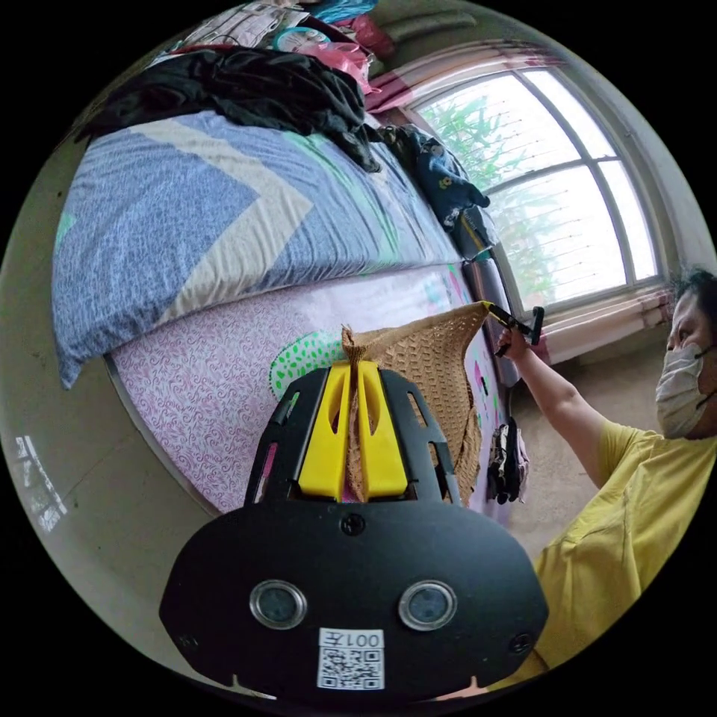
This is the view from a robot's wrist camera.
Pick the nearer of the spot at (241, 200) and the spot at (293, 478). -> The spot at (293, 478)
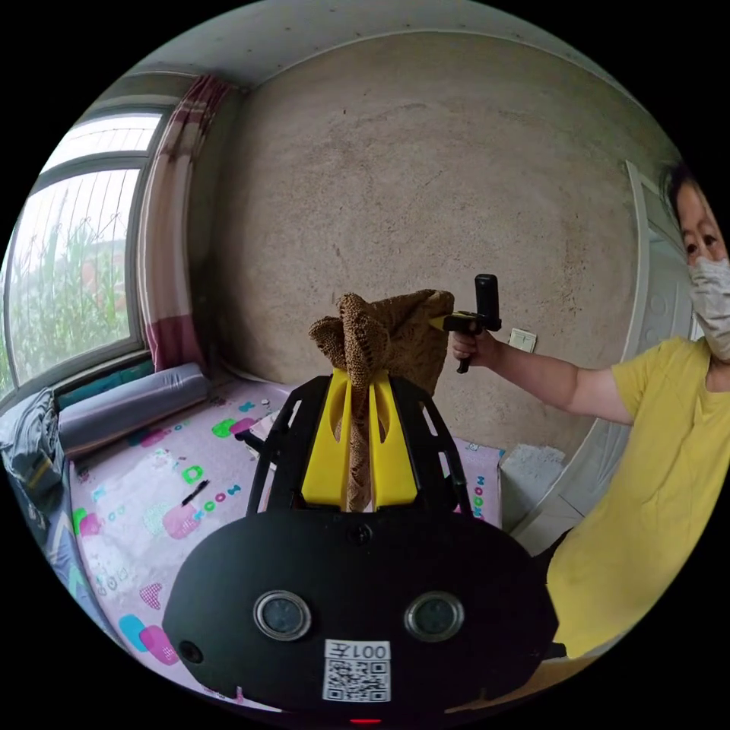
Pick the nearer of the spot at (268, 259) and the spot at (227, 347). -> The spot at (268, 259)
